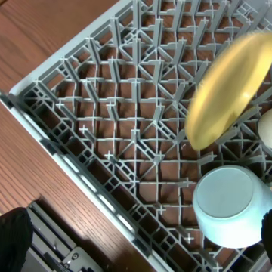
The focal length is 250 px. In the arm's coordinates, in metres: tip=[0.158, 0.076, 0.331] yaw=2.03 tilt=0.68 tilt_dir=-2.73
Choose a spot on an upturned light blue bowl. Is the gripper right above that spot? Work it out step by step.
Upturned light blue bowl: at (229, 208)
Where the gripper would land: (136, 199)
Error right in the image ≈ 0.123 m
Error up in the image ≈ -0.008 m
Image right, in the arm's axes = (cos(yaw), sin(yaw)) = (cos(2.03), sin(2.03)) = (-0.443, 0.896)
Image up, in the arm's axes = (-sin(yaw), cos(yaw)) = (-0.896, -0.443)
Move = error right × image right + error up × image up = 0.123 × (-0.443, 0.896) + (-0.008) × (-0.896, -0.443) = (-0.047, 0.114) m
New position = tip + move = (0.158, 0.076) + (-0.047, 0.114) = (0.111, 0.190) m
Distance to move = √((-0.047)² + 0.114²) = 0.123 m
Lined up (within 0.02 m)? 0.123 ≥ 0.02, so no
